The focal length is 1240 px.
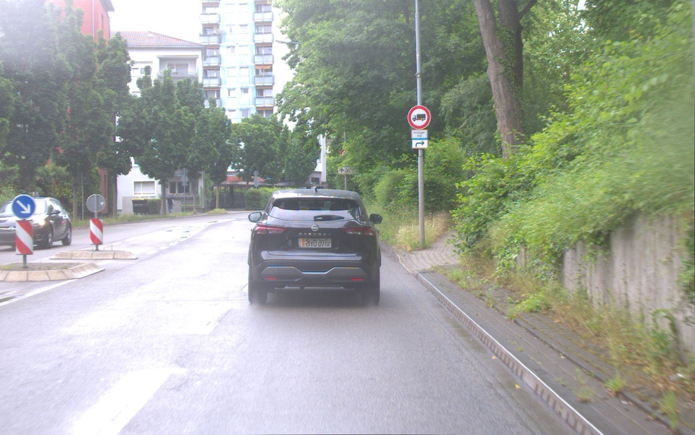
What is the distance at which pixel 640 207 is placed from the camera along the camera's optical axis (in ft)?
33.4

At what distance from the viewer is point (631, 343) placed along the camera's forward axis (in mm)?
10163

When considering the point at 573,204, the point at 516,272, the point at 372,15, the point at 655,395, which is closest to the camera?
the point at 655,395

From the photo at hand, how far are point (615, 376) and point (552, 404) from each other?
621 millimetres

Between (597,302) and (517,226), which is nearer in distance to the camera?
(597,302)

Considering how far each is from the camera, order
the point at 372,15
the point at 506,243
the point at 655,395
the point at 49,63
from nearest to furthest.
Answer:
the point at 655,395 < the point at 506,243 < the point at 372,15 < the point at 49,63

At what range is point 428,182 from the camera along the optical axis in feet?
119

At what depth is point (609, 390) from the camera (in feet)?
28.9

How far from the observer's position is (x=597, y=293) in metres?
12.3

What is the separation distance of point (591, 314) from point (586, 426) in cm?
402

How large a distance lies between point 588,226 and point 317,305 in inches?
212

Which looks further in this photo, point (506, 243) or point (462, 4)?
point (462, 4)

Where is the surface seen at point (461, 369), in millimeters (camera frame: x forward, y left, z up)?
(10887, -1018, -1363)

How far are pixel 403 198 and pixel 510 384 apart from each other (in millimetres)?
32604

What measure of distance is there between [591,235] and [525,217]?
5002mm

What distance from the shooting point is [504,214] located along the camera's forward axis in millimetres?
19452

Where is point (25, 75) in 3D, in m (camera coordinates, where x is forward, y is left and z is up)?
(58.60, 15.13, 6.45)

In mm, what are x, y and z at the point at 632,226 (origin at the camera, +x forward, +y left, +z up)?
(10601, -2452, -109)

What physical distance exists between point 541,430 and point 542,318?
201 inches

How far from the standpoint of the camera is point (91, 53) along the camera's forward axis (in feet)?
220

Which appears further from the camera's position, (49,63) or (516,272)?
(49,63)

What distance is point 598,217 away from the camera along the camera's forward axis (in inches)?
448

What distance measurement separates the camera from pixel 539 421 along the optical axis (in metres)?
8.43
